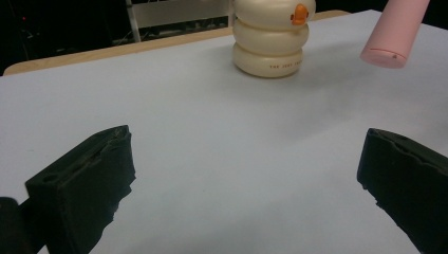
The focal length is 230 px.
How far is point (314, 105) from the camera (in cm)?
27.3
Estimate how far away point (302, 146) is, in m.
0.222
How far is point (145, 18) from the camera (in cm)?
158.9
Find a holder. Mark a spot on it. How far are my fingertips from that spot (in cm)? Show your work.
Where the fingertips would meet: pixel (243, 142), depth: about 11.4 cm
Holder: pixel (271, 42), depth: about 28.1 cm
Ahead = object depth - fingertip depth = 28.1 - 11.4 = 16.7 cm
Right of the fingertips: about 4.8 cm
Down from the fingertips: about -11.1 cm
Distance = sqrt(ahead^2 + right^2 + down^2) = sqrt(16.7^2 + 4.8^2 + (-11.1)^2) = 20.6 cm
